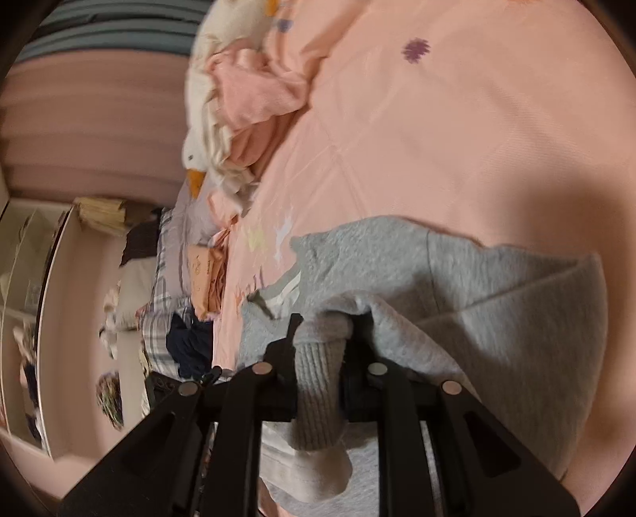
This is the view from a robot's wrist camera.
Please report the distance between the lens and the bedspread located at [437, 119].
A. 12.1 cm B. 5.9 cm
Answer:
A
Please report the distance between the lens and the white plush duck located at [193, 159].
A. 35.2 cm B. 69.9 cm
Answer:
B
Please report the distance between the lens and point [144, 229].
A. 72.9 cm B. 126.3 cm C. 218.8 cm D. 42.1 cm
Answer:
B
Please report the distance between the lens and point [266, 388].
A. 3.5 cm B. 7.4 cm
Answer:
B
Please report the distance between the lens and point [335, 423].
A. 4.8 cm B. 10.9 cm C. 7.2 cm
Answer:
C
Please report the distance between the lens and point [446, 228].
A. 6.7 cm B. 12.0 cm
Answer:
B
